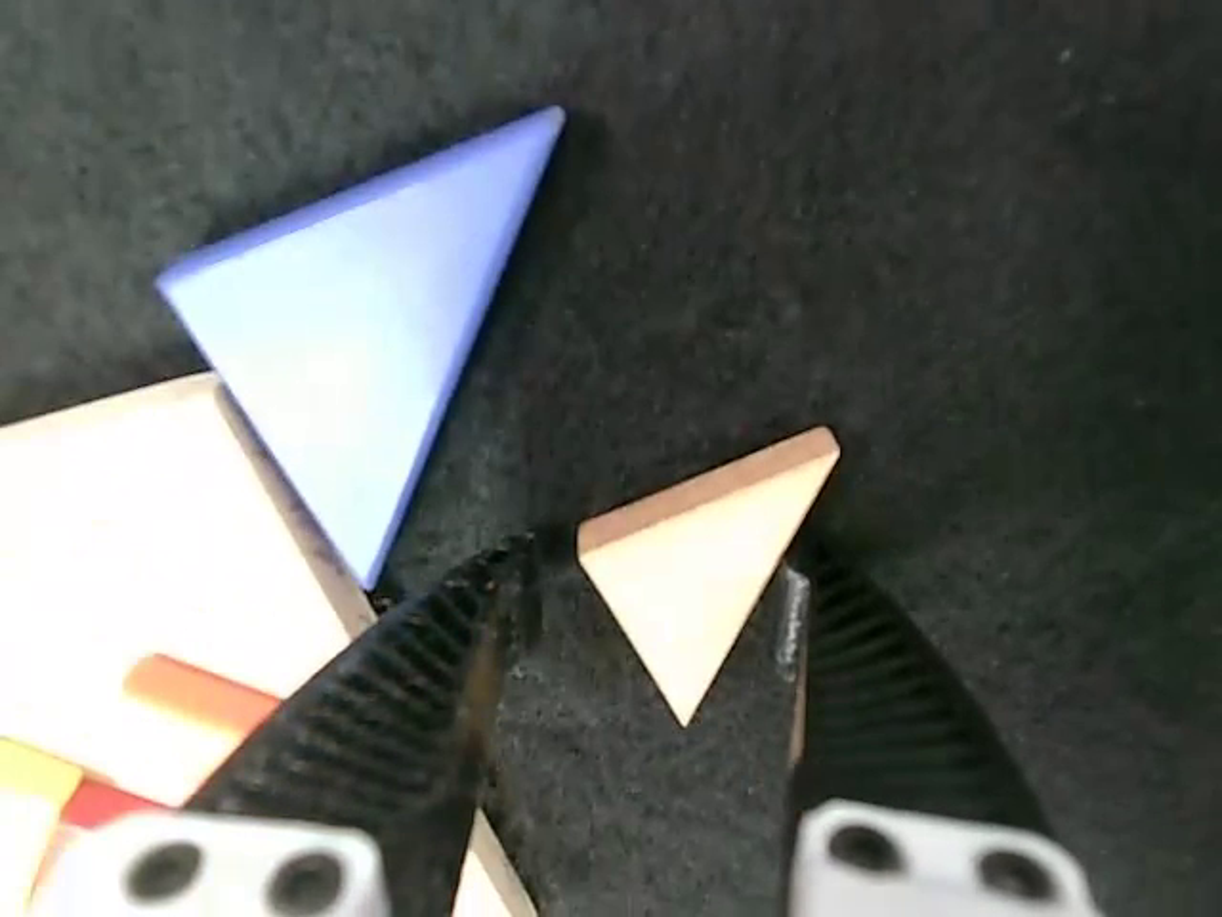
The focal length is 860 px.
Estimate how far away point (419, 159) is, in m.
0.10
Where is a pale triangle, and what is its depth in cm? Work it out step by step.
Pixel: (697, 562)
Endpoints: (628, 506), (767, 583)
Apparent span = √((767 − 628)² + (583 − 506)²) = 159 px
True span ≈ 2.2 cm
Distance = focal length × true span ÷ apparent span = 860 × 2.2 ÷ 159 = 11.9 cm
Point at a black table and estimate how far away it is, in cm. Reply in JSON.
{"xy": [991, 230], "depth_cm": 9.9}
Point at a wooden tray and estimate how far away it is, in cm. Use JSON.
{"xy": [113, 516], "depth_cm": 12.0}
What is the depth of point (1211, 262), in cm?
9.9
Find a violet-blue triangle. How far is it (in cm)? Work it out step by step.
Pixel: (365, 316)
Endpoints: (209, 244), (468, 351)
Apparent span = √((468 − 209)² + (351 − 244)²) = 280 px
True span ≈ 3.1 cm
Distance = focal length × true span ÷ apparent span = 860 × 3.1 ÷ 280 = 9.5 cm
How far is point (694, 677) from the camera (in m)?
0.13
